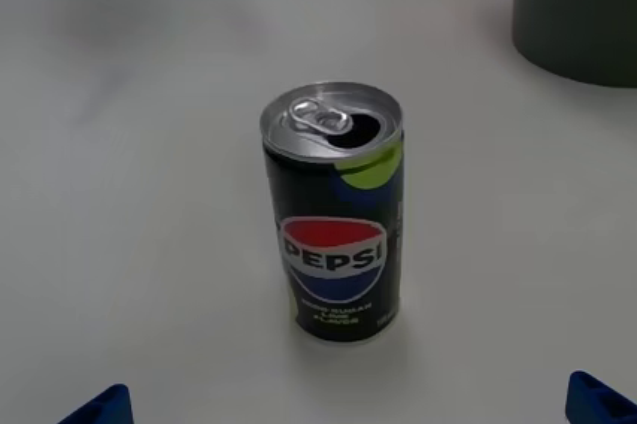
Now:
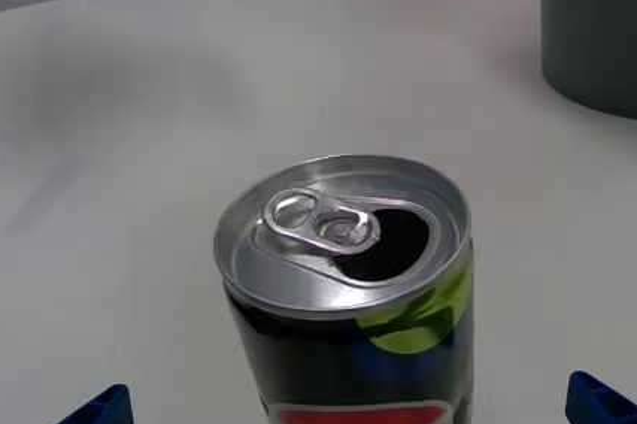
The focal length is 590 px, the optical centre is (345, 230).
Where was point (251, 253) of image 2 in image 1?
[279, 129]
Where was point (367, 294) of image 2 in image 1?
[341, 153]
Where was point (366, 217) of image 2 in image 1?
[346, 116]
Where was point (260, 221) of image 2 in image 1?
[285, 114]
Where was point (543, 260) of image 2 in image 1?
[479, 177]
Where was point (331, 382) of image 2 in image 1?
[319, 201]
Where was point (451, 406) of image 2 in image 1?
[386, 231]
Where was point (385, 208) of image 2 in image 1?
[357, 113]
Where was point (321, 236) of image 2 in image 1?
[320, 124]
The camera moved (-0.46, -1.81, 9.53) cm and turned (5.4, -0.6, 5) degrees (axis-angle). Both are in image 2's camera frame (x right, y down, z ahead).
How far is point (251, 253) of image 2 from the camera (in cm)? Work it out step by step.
In image 1: (279, 129)
Lens distortion: small
Without the rotation = (279, 129) rotated by (-5.4, 0.6, -5) degrees = (280, 191)
Disparity in y = 191 - 253 = -62 px
Pixels from centre = 191 - 230 = -39 px
Depth = (focal length × move down - pixels from centre × move ahead) / disparity = (590 × (-1.81) - (-39) × 9.53) / (-62) = (-1067.9 - (-371.67)) / (-62) = -696.23 / (-62) = 11.2 cm
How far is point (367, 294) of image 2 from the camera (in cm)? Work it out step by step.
In image 1: (341, 153)
Lens distortion: small
Without the rotation = (341, 153) rotated by (-5.4, 0.6, -5) degrees = (343, 209)
Disparity in y = 209 - 294 = -85 px
Pixels from centre = 209 - 230 = -21 px
Depth = (focal length × move down - pixels from centre × move ahead) / disparity = (590 × (-1.81) - (-21) × 9.53) / (-85) = (-1067.9 - (-200.13)) / (-85) = -867.77 / (-85) = 10.2 cm
